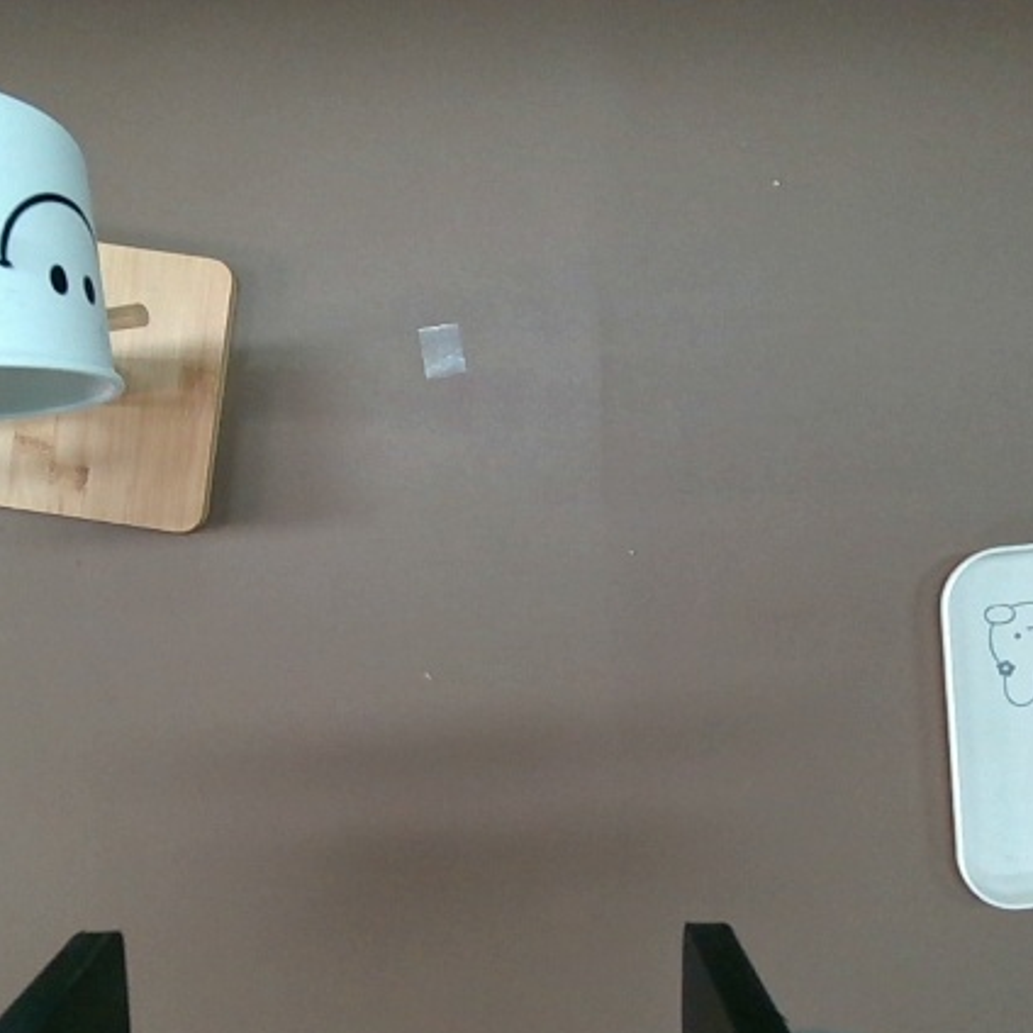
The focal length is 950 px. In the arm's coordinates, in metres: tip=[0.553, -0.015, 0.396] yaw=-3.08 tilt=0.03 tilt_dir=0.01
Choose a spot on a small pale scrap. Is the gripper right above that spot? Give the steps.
Small pale scrap: at (439, 339)
Spot straight below the gripper: (471, 639)
Error right in the image ~ -0.014 m
Error up in the image ~ 0.175 m
Image right, in the arm's axes = (cos(yaw), sin(yaw)) = (cos(-3.08), sin(-3.08)) = (-0.998, -0.062)
Image up, in the arm's axes = (-sin(yaw), cos(yaw)) = (0.062, -0.998)
Move = error right * image right + error up * image up = -0.014 * (-0.998, -0.062) + 0.175 * (0.062, -0.998) = (0.025, -0.174) m
New position = tip + move = (0.553, -0.015) + (0.025, -0.174) = (0.578, -0.189) m
Length of the move = sqrt(0.025**2 + (-0.174)**2) = 0.176 m
Lined up (within 0.02 m)? 0.176 >= 0.02, so no
